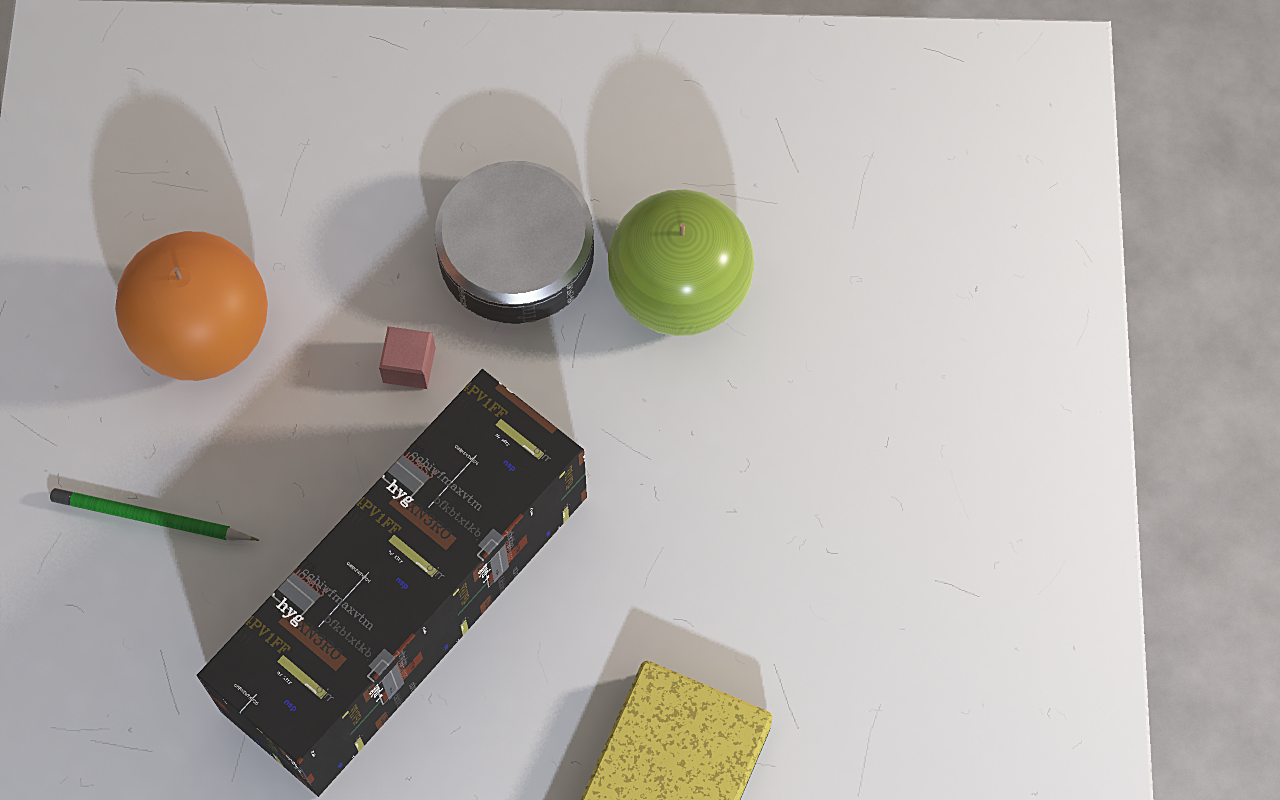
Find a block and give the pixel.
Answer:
[407,357]

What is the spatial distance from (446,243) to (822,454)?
0.230 metres

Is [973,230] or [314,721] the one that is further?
[973,230]

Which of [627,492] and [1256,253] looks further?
[1256,253]

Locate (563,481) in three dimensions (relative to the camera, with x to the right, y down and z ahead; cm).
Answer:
(-3.8, 4.1, 120.3)

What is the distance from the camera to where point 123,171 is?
1.335 metres

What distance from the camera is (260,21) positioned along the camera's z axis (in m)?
1.370

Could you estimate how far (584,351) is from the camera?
4.250 ft

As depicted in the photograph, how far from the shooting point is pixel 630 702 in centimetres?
120.0

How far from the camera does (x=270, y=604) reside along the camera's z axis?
3.824 feet

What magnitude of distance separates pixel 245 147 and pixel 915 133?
375 mm

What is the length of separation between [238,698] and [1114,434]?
1.575 feet

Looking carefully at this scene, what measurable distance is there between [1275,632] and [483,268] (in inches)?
39.00

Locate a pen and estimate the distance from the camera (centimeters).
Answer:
(147, 515), 125.3 centimeters

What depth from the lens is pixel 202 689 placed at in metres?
1.227

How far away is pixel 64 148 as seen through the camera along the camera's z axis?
1340 millimetres

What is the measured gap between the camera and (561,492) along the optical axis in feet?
3.982

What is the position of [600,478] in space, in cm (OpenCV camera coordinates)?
(-2.1, 4.2, 126.9)

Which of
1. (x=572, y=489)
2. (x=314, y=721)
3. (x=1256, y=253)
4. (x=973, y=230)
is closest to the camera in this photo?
(x=314, y=721)
